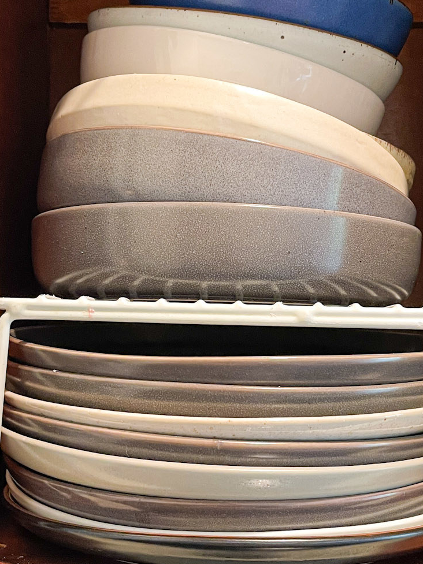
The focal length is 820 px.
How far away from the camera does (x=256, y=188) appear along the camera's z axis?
673 mm

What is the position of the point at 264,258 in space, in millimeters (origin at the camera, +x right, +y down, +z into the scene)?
(43, -19, 668)

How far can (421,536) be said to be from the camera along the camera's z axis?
0.63m

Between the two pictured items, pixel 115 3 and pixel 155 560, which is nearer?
pixel 155 560

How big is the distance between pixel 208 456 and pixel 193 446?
0.05ft

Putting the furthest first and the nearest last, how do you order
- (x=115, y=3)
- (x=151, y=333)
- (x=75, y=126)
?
(x=115, y=3), (x=151, y=333), (x=75, y=126)

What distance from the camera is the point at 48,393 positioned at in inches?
25.9

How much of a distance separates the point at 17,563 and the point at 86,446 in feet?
0.39

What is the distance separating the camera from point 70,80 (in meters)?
1.11

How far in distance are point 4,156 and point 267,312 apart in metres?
0.41

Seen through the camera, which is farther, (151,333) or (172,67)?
(151,333)

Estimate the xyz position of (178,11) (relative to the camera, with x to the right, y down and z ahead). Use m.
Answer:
(-0.03, -0.24, 0.74)

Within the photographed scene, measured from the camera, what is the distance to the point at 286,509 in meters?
0.61

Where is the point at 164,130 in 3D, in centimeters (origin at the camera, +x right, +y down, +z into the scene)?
(-4, -13, 68)

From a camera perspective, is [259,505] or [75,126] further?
[75,126]

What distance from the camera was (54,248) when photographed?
72cm

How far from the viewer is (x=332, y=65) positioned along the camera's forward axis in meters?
0.76

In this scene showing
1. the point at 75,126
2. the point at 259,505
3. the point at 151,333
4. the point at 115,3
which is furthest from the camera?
the point at 115,3

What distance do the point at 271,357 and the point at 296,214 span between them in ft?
0.42

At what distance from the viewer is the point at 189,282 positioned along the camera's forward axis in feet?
2.23

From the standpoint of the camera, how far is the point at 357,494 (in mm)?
622

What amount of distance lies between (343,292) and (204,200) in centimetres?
14

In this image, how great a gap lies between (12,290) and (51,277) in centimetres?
22
